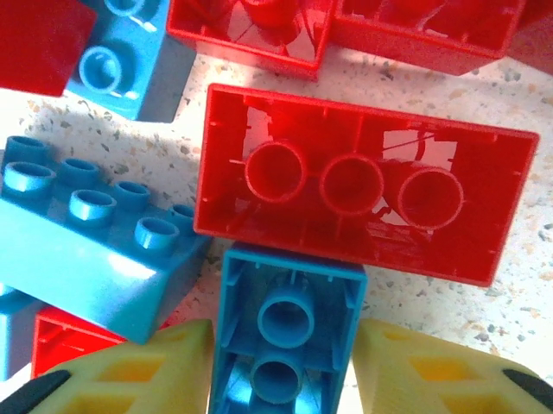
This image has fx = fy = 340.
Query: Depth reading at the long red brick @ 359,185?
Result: About 7.9 cm from the camera.
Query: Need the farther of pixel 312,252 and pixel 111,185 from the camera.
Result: The farther one is pixel 111,185.
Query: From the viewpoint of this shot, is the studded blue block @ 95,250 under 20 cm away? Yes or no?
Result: yes
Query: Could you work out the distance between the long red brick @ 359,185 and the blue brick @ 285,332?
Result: About 3.9 cm.
